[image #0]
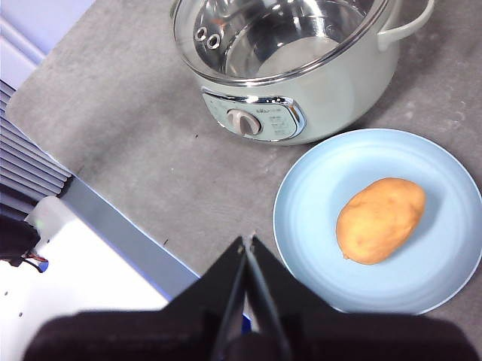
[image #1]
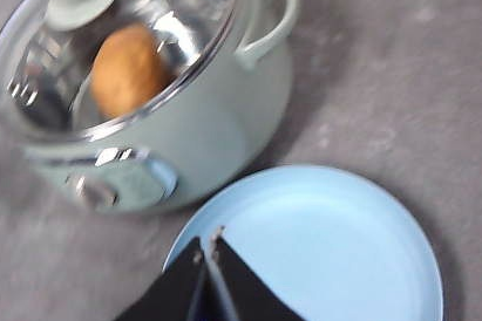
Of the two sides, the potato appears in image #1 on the left.
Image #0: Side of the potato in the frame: right.
